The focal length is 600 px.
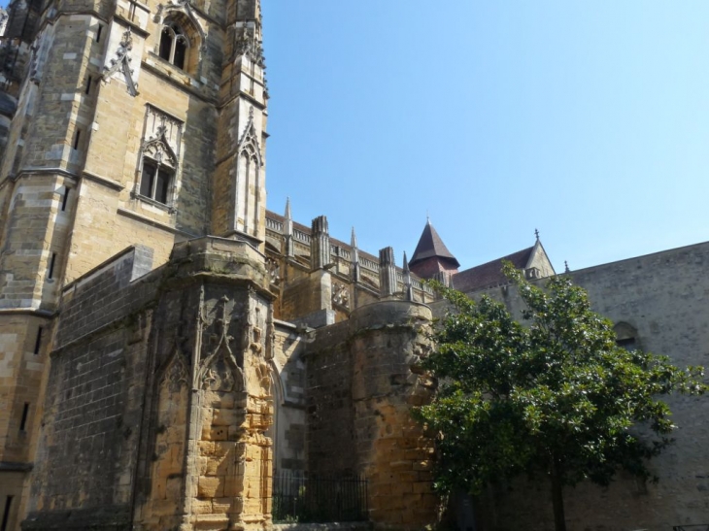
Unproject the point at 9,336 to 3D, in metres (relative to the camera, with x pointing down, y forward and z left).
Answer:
(1.49, 12.58, 7.27)

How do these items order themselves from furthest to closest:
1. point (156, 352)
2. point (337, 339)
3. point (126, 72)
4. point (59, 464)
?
point (126, 72) > point (337, 339) > point (59, 464) > point (156, 352)

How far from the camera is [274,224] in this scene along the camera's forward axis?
32.9 metres

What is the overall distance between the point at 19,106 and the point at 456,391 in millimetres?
14540

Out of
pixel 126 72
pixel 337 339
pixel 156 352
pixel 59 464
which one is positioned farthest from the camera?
pixel 126 72

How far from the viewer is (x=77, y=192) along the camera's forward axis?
565 inches

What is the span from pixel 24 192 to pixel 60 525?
7.85 m

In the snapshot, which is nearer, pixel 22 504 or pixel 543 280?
pixel 22 504

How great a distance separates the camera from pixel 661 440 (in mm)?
12547

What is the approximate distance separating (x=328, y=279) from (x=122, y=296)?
43.3 ft

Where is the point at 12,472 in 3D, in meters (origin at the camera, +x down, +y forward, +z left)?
(3.99, 11.53, 6.61)

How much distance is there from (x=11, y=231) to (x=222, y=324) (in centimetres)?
753

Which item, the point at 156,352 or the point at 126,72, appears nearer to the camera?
the point at 156,352

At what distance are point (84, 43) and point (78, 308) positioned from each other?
830cm

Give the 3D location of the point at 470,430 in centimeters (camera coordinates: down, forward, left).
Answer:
(291, 1055, -205)

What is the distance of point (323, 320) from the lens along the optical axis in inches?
642

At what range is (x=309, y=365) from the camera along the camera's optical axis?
14406 millimetres

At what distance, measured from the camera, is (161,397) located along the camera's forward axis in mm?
8930

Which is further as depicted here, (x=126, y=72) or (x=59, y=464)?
(x=126, y=72)

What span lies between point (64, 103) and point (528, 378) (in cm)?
1322

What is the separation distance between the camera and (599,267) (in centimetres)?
1476

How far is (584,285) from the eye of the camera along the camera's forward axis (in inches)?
587

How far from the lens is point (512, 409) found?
1045 centimetres
